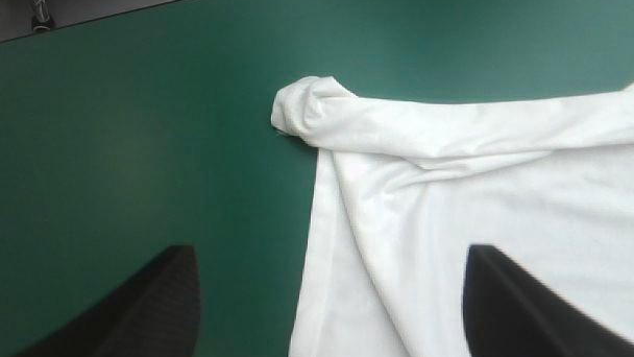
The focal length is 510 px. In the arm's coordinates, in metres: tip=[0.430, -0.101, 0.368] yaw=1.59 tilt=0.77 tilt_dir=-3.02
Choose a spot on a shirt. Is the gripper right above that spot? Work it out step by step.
Shirt: pixel (480, 192)
Going straight down, the gripper lands at: (376, 339)
Offset right in the image ≈ 0.088 m
Offset up in the image ≈ 0.104 m
Image right, in the arm's axes = (cos(yaw), sin(yaw)) = (cos(1.59), sin(1.59)) = (-0.019, 1.000)
Image up, in the arm's axes = (-sin(yaw), cos(yaw)) = (-1.000, -0.019)
Move = offset right × image right + offset up × image up = 0.088 × (-0.019, 1.000) + 0.104 × (-1.000, -0.019) = (-0.106, 0.086) m
Target = tip + move = (0.430, -0.101) + (-0.106, 0.086) = (0.324, -0.015) m
Length of the move = √((-0.106)² + 0.086²) = 0.136 m
Lined up (within 0.02 m)? 0.136 ≥ 0.02, so no
